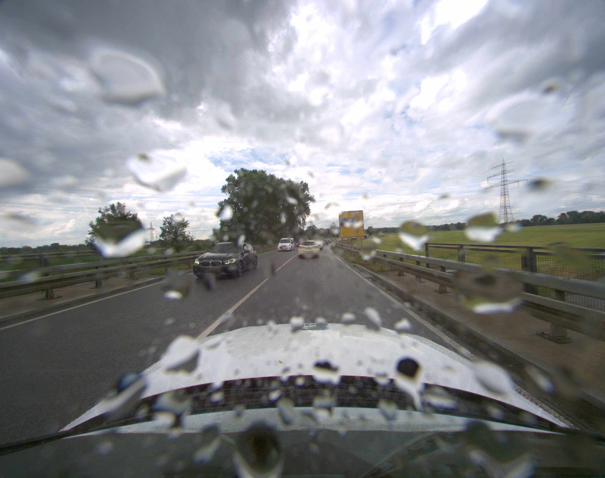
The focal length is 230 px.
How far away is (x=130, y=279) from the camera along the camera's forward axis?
859cm

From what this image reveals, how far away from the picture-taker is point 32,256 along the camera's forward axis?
248 inches

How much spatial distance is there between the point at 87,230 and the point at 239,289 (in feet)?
112

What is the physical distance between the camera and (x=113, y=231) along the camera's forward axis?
98.5 ft

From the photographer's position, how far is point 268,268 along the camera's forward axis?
12361mm

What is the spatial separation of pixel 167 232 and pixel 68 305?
4185 centimetres

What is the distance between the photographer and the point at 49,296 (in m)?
6.13

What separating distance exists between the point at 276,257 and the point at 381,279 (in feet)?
40.2

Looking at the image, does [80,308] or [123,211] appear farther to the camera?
[123,211]

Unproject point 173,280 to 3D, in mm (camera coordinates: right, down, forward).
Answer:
(-5195, 1638, 8833)

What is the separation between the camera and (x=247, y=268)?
10215 millimetres

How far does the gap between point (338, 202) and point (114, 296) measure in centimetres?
3449

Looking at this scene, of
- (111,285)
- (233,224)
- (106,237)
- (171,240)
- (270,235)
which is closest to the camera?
(111,285)

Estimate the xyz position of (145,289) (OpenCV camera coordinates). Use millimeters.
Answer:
(-5064, 1624, 7131)

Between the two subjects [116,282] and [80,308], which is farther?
[116,282]

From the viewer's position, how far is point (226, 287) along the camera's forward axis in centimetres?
750

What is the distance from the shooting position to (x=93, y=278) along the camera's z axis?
22.0ft

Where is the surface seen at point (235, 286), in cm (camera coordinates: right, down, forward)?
(-235, 160, 747)

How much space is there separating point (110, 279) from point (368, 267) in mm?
10913

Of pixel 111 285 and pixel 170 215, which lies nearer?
pixel 111 285

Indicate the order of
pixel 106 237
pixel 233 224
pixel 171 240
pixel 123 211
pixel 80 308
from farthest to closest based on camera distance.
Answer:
1. pixel 233 224
2. pixel 171 240
3. pixel 123 211
4. pixel 106 237
5. pixel 80 308

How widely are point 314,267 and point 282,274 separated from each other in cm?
280

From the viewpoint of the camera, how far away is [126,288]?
7282 millimetres
